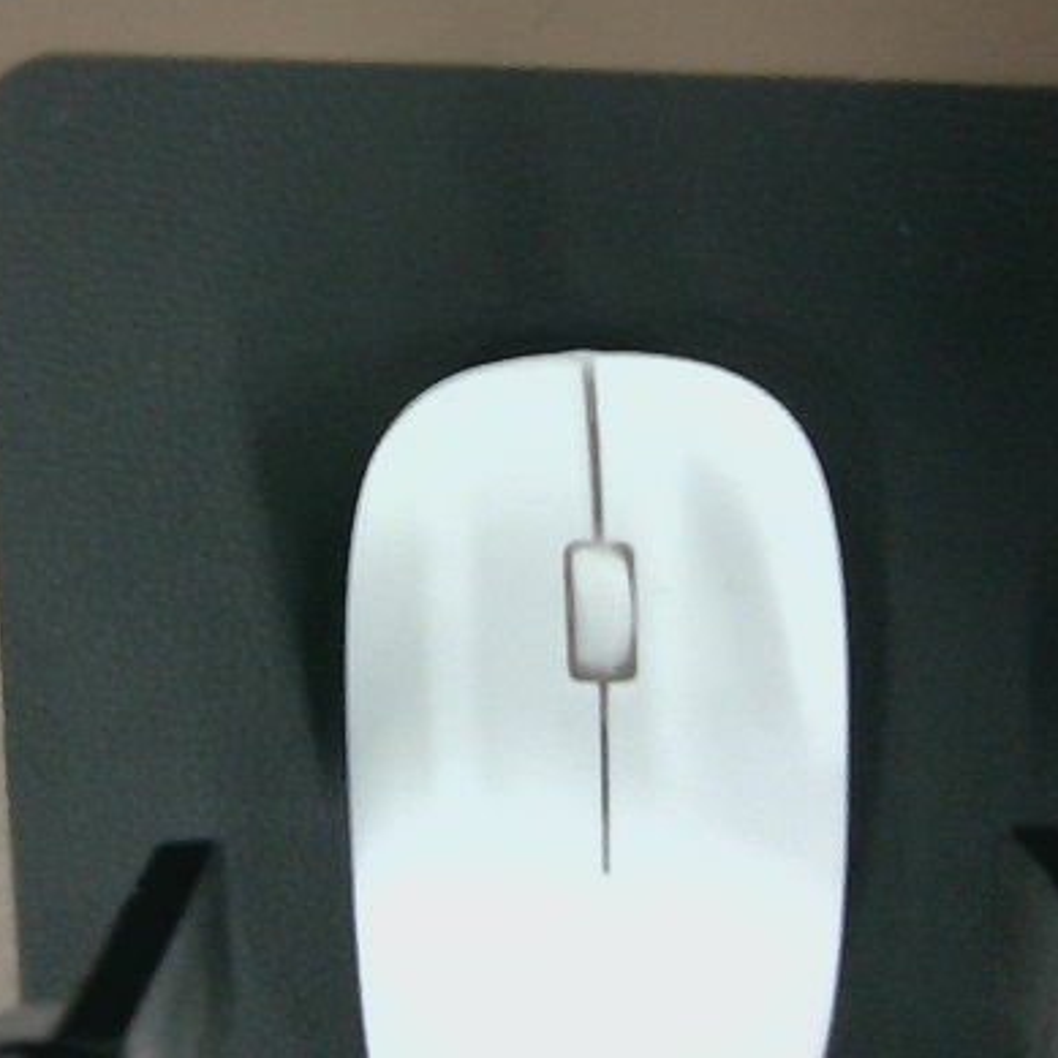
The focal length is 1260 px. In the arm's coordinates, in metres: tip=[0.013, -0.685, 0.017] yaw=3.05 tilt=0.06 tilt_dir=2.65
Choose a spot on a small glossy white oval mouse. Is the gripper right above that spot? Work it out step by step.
Small glossy white oval mouse: pixel (594, 675)
Where the gripper would land: (602, 863)
Gap right in the picture ~ -0.001 m
Gap up in the picture ~ 0.027 m
Picture right, in the arm's axes = (cos(yaw), sin(yaw)) = (cos(3.05), sin(3.05)) = (-0.996, 0.091)
Picture up, in the arm's axes = (-sin(yaw), cos(yaw)) = (-0.091, -0.996)
Move = gap right * picture right + gap up * picture up = -0.001 * (-0.996, 0.091) + 0.027 * (-0.091, -0.996) = (-0.001, -0.027) m
Target = tip + move = (0.013, -0.685) + (-0.001, -0.027) = (0.012, -0.712) m
Length of the move = sqrt((-0.001)**2 + (-0.027)**2) = 0.027 m
Lined up (within 0.02 m)? 0.027 >= 0.02, so no
